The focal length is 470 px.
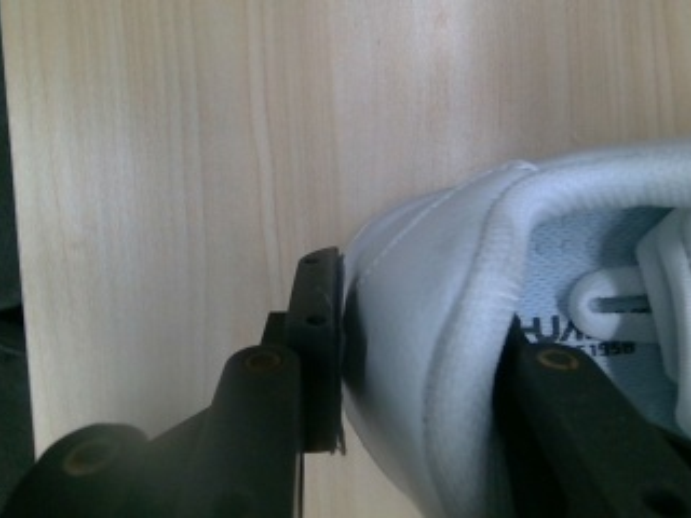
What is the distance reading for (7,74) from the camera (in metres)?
0.155

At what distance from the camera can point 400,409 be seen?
82 millimetres

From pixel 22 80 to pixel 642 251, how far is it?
21.0 cm

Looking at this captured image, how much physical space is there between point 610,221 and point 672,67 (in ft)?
0.202

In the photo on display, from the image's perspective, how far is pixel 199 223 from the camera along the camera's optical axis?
160 mm

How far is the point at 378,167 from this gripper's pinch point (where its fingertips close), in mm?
62

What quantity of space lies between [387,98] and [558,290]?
88mm

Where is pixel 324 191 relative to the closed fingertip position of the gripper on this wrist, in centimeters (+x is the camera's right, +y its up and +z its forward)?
(-1.5, 3.0, 4.8)

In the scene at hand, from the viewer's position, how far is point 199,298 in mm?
161

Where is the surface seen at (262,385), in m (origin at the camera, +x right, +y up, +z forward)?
(-0.012, -0.019, 0.069)

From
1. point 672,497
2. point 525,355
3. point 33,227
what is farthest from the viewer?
point 33,227

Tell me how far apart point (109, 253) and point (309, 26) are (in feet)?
0.338

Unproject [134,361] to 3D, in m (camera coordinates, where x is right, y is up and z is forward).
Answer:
(-0.073, -0.035, 0.161)

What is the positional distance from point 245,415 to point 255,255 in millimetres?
102

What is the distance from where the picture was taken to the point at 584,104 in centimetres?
16.3

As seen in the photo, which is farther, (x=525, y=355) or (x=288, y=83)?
(x=288, y=83)

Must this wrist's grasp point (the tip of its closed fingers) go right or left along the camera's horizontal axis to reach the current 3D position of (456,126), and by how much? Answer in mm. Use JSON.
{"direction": "right", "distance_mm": 30}

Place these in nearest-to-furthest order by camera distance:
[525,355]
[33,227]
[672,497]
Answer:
1. [672,497]
2. [525,355]
3. [33,227]

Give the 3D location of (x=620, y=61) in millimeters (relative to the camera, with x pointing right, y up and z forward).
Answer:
(96, 69, 163)

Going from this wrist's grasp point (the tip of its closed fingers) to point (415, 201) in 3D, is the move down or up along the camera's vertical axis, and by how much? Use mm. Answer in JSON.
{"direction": "up", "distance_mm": 26}

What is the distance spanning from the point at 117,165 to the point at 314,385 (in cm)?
11.8

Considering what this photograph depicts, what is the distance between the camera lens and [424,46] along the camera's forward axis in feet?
0.525

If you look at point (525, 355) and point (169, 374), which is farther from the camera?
point (169, 374)

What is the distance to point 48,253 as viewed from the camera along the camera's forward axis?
0.520 ft

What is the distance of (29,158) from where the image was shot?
0.157m

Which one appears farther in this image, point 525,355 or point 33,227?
point 33,227

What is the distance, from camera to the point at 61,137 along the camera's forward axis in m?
0.157
